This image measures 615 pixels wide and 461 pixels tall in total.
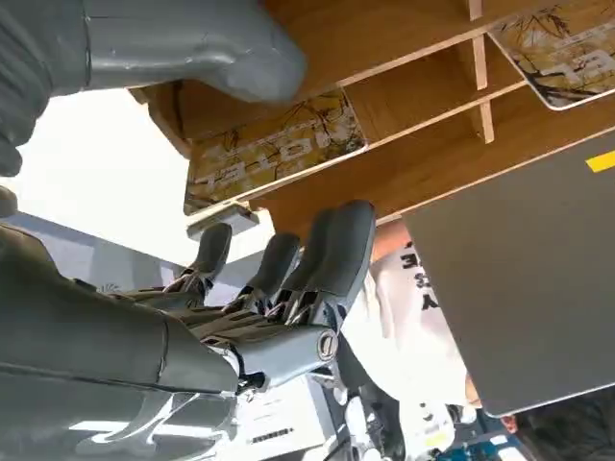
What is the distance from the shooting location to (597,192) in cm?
30.8

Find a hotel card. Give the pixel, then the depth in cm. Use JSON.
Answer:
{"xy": [275, 150], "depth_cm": 12.5}

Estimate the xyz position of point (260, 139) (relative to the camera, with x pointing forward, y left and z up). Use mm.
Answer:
(131, 15, 28)

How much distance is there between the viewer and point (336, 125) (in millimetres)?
123

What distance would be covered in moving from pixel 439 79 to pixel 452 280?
0.624 feet

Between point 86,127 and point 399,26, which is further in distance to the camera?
point 86,127

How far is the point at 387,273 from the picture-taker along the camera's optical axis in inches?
38.52

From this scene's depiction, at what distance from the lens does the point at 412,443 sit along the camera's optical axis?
1.955 meters

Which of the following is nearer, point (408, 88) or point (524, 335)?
point (408, 88)

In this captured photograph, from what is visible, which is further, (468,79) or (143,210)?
(143,210)

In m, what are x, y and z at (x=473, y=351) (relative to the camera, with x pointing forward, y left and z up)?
(0.284, -0.113, -0.083)

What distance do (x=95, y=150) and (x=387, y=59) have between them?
0.248 metres

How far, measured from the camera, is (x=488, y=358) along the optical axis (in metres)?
0.280

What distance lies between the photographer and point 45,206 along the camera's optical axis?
1.143 feet

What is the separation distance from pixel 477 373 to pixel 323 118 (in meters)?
0.226

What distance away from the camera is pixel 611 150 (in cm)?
31.8

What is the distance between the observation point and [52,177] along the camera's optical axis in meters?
0.313
